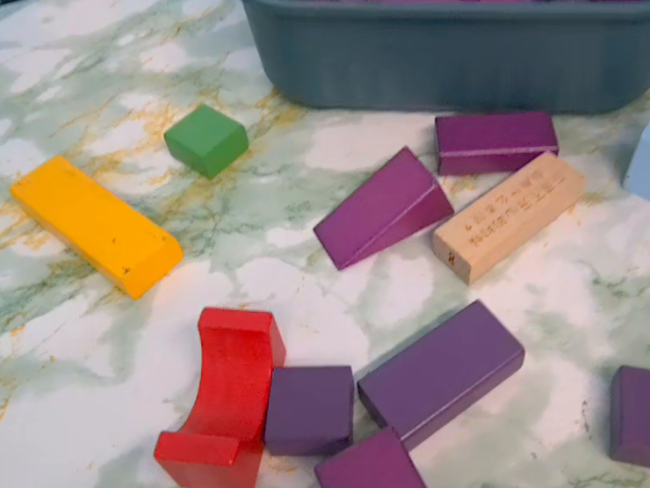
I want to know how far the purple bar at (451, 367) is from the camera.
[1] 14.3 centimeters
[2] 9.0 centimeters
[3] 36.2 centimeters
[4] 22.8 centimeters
4
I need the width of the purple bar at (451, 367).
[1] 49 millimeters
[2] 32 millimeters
2
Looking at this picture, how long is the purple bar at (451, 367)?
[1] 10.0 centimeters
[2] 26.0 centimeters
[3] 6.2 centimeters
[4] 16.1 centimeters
3
